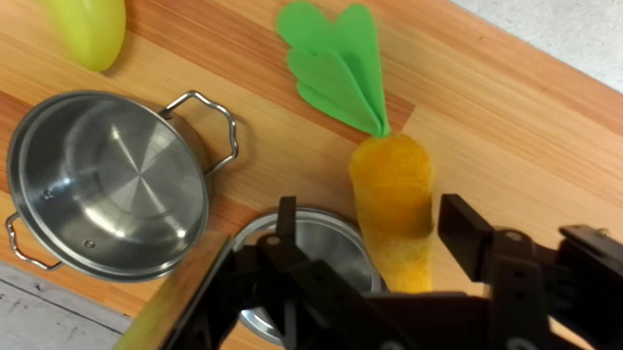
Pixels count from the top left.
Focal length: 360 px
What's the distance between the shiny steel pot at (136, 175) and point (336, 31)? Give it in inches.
5.3 in.

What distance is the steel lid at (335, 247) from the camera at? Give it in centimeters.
20.7 cm.

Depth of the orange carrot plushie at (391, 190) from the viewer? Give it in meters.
0.159 m.

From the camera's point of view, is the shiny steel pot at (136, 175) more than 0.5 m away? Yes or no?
No.

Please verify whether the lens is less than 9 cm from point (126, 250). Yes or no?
No.

